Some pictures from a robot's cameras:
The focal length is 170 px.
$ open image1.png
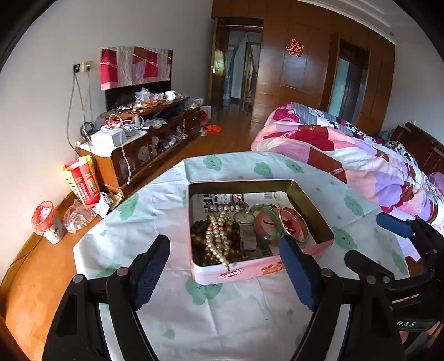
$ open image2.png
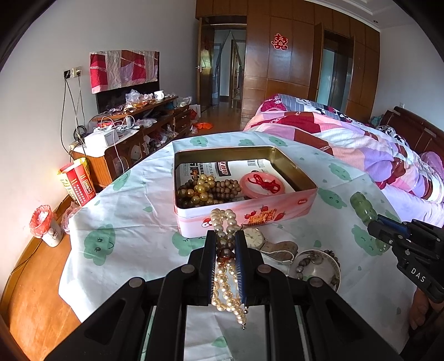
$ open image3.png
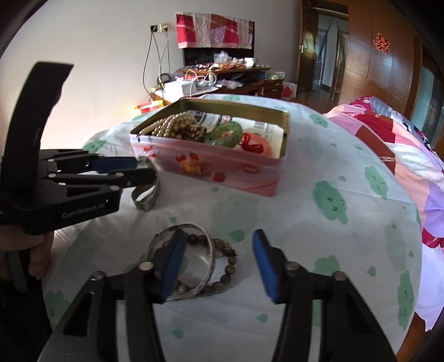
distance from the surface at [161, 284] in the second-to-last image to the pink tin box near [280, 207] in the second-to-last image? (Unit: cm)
roughly 17.6 centimeters
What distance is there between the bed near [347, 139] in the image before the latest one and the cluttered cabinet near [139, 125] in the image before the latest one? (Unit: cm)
Approximately 137.2 centimeters.
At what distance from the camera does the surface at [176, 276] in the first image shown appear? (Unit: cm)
About 18.6 centimeters from the camera.
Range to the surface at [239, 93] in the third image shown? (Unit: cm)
136.2 centimeters from the camera.
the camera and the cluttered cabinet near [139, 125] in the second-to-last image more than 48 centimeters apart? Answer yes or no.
yes
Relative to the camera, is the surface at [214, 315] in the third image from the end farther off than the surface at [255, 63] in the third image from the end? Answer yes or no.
no
